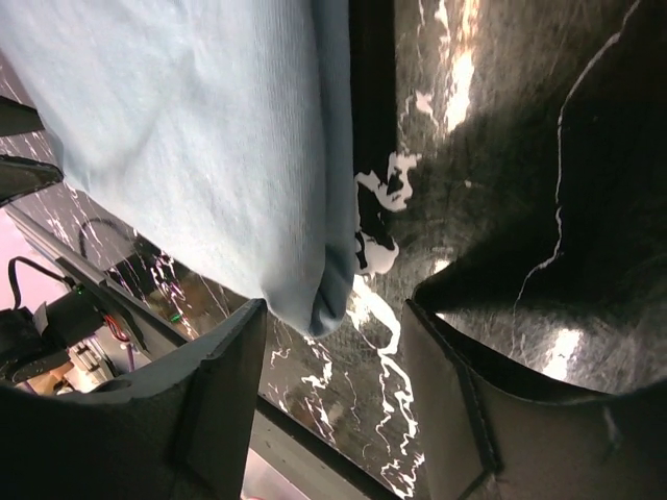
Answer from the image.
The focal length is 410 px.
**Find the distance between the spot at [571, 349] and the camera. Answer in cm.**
11.7 cm

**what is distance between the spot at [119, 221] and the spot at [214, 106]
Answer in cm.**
24.4 cm

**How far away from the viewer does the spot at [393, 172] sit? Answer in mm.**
123 mm

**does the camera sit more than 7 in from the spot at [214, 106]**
no

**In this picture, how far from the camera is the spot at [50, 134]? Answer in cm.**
26.1 cm

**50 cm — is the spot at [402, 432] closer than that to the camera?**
yes

